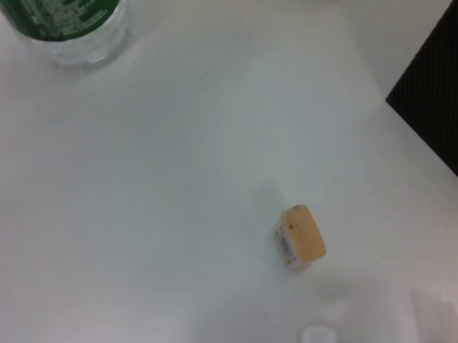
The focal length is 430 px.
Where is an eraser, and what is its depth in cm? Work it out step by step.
Location: (300, 236)
Edge pixels: (285, 210), (309, 264)
Size in pixels = √((309 - 285)² + (264 - 210)²) = 59 px
Real size ≈ 2.3 cm
Distance from the camera = focal length × real size / size in pixels = 430 × 2.3 / 59 = 16.8 cm
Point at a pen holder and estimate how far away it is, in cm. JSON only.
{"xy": [433, 100], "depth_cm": 19.6}
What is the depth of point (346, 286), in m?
0.197
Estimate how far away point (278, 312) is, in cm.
19.3
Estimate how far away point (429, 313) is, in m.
0.194
